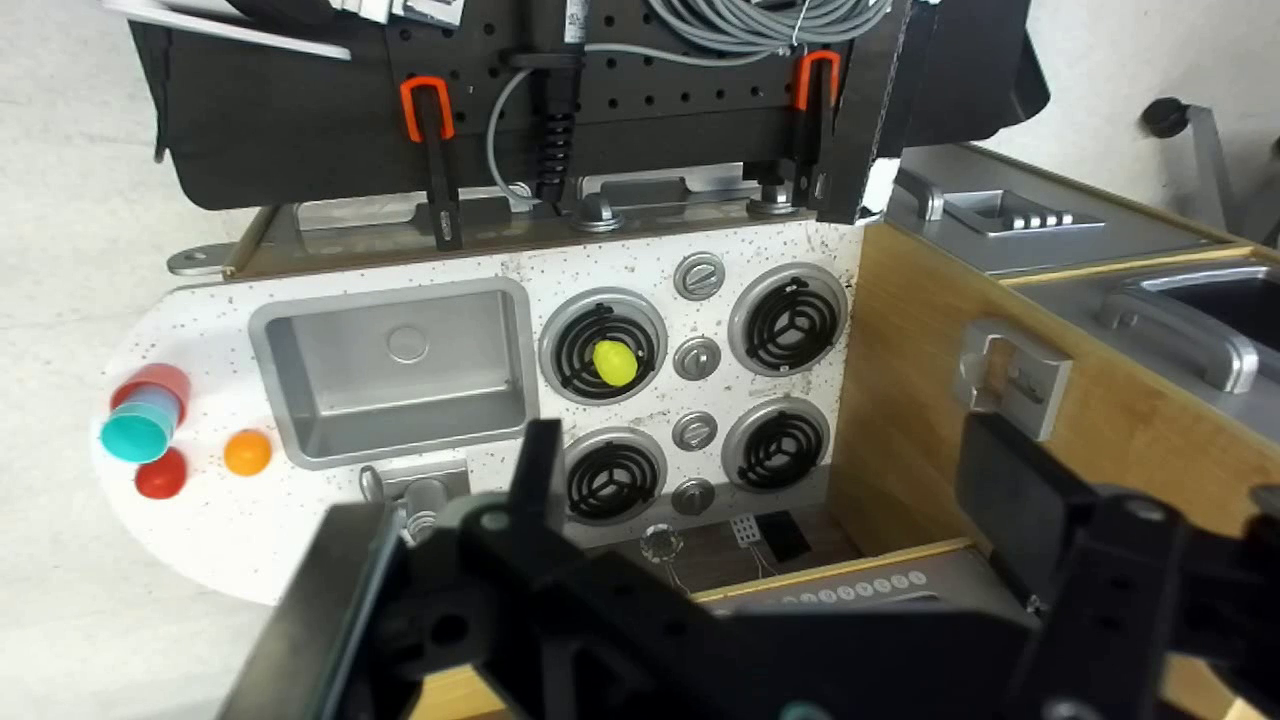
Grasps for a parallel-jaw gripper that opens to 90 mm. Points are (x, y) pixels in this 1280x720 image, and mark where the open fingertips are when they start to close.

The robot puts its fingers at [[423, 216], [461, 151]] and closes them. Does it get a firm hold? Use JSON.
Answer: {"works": false, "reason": "finger_hits_object"}

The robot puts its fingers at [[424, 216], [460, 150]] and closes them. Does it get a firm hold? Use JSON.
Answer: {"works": false, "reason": "finger_hits_object"}

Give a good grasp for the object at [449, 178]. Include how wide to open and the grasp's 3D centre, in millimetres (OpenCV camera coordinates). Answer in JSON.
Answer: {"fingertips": [[400, 192], [482, 177]], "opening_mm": 55, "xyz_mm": [-133, -119, 497]}

